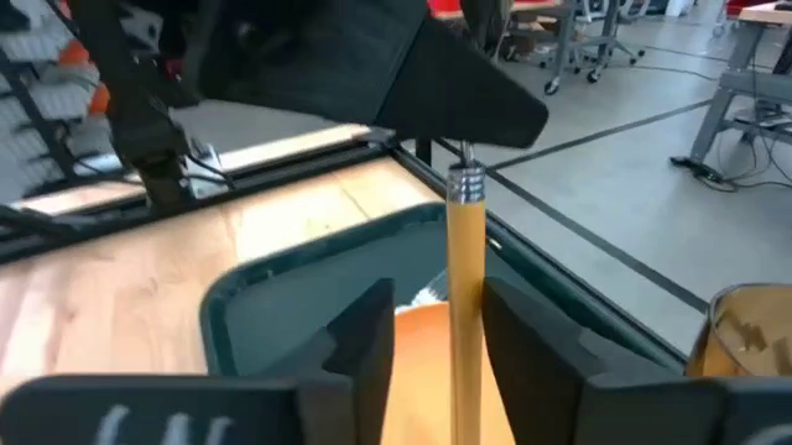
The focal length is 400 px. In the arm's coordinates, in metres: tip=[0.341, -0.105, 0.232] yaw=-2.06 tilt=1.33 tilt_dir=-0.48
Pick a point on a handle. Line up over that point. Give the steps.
Handle: pixel (463, 291)
Spot straight below the gripper: below the image
Gap right in the image ≈ 0.008 m
Gap up in the image ≈ 0.004 m
Image right, in the arm's axes = (cos(yaw), sin(yaw)) = (cos(-2.06), sin(-2.06)) = (-0.470, -0.883)
Image up, in the arm's axes = (-sin(yaw), cos(yaw)) = (0.883, -0.470)
Move = gap right × image right + gap up × image up = 0.008 × (-0.470, -0.883) + 0.004 × (0.883, -0.470) = (0.000, -0.009) m
New position = tip + move = (0.341, -0.105) + (0.000, -0.009) = (0.341, -0.114) m
Distance to move = √(0.000² + (-0.009)²) = 0.009 m
Lined up before the move (within 0.02 m)? 0.009 < 0.02, so yes
